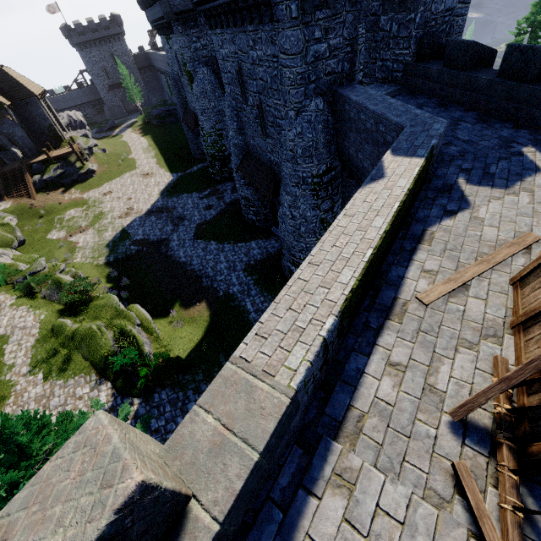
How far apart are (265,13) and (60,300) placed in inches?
791

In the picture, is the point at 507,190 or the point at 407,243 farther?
the point at 507,190

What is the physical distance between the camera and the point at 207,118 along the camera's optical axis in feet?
90.9

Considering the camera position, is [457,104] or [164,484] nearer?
[164,484]

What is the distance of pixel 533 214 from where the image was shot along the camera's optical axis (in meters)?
5.91

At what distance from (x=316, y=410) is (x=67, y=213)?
37610 mm

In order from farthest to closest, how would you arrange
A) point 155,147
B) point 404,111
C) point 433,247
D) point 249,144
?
point 155,147, point 249,144, point 404,111, point 433,247

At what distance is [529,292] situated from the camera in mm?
4305

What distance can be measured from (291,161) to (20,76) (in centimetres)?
4596

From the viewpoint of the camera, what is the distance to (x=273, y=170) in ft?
53.6

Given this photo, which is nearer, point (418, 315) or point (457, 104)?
point (418, 315)

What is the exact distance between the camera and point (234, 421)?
9.79ft

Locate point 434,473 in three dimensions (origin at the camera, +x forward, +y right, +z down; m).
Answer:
(3.20, 1.94, 2.40)

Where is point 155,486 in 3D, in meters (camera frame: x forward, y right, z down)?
(2.05, -0.88, 1.64)

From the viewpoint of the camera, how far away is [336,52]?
11.3 metres

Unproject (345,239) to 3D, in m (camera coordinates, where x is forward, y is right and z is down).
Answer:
(4.82, 1.33, -0.55)

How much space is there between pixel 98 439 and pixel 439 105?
1495 centimetres

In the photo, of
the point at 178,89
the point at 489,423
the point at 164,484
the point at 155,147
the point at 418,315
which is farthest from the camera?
the point at 155,147

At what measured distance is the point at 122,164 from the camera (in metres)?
40.2

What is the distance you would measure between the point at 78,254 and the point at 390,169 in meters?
27.6

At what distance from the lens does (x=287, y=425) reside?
323 cm

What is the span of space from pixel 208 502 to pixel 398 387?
2.85m

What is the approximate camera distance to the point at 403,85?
44.8ft
